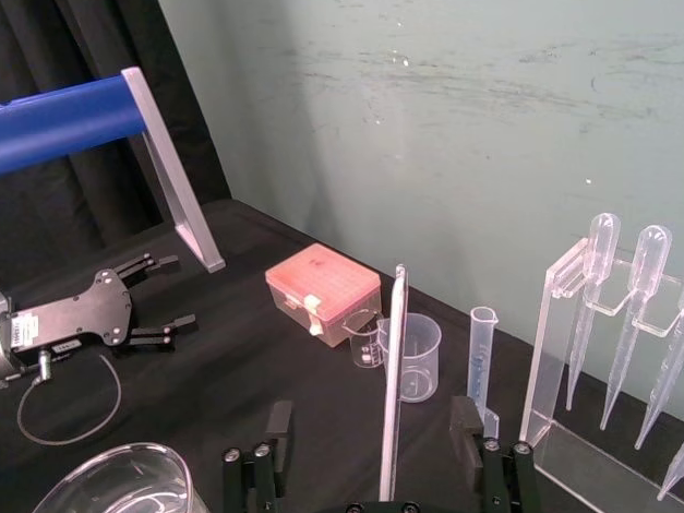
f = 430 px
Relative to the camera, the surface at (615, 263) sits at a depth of 25 centimetres.
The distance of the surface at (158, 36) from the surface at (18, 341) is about 67 centimetres.
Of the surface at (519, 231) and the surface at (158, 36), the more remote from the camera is the surface at (158, 36).
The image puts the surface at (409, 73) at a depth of 73 centimetres.
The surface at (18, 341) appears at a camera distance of 37 centimetres.
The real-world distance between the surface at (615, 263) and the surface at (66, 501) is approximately 35 centimetres.
